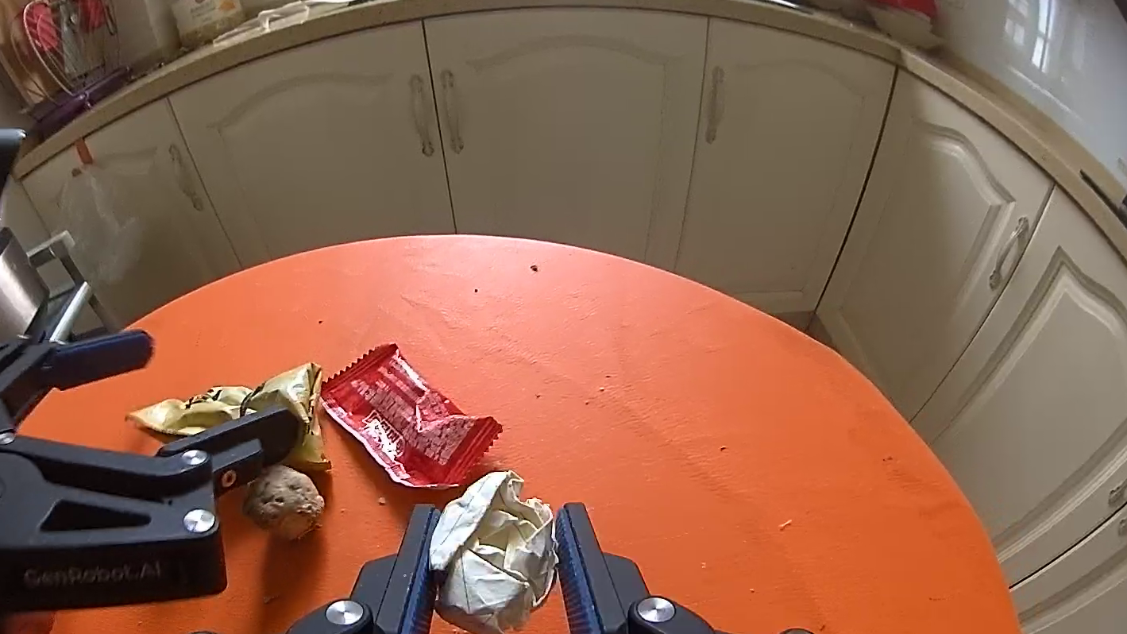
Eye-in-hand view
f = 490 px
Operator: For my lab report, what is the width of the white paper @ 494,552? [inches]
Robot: 1.2 in
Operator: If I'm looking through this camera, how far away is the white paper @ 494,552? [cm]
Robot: 10.2 cm
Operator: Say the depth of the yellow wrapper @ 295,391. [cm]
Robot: 15.0 cm
